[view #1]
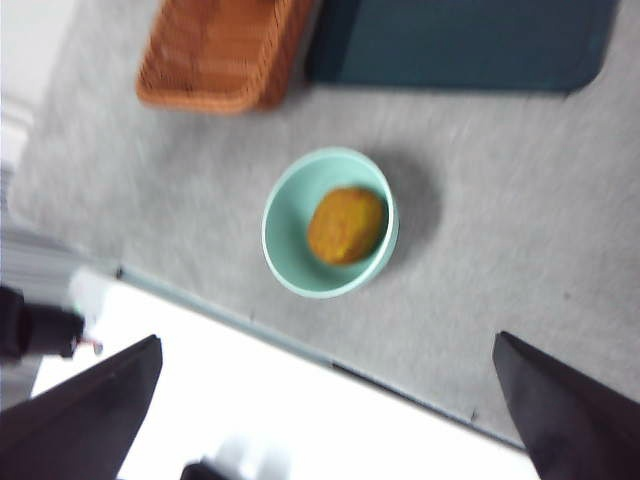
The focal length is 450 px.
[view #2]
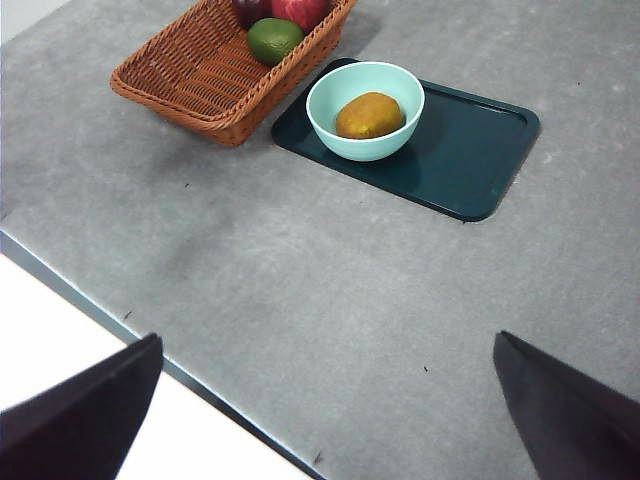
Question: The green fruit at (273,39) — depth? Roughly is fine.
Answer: That's 540 mm.

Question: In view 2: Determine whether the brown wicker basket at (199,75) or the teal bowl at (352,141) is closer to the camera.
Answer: The teal bowl is closer.

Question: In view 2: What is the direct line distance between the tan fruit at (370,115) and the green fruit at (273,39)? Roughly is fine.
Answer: Close to 174 mm.

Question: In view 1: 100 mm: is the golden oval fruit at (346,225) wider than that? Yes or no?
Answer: No

